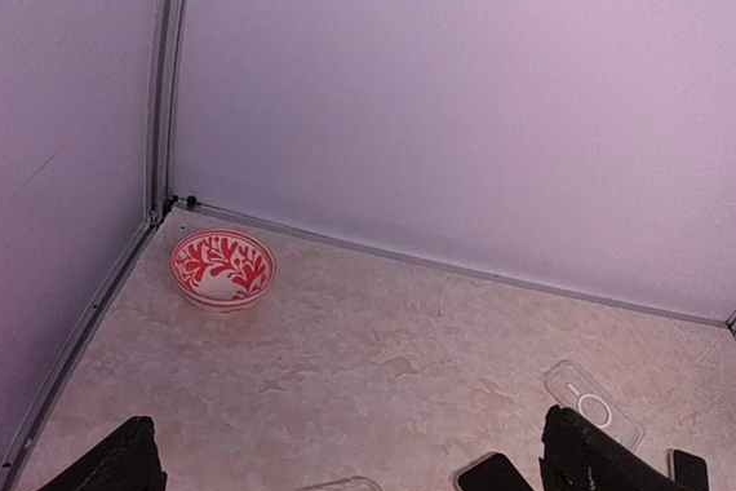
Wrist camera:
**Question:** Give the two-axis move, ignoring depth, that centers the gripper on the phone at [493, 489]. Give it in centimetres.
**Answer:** 14.3 cm right / 31.2 cm down

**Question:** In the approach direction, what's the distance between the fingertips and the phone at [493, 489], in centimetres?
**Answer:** 15.6 cm

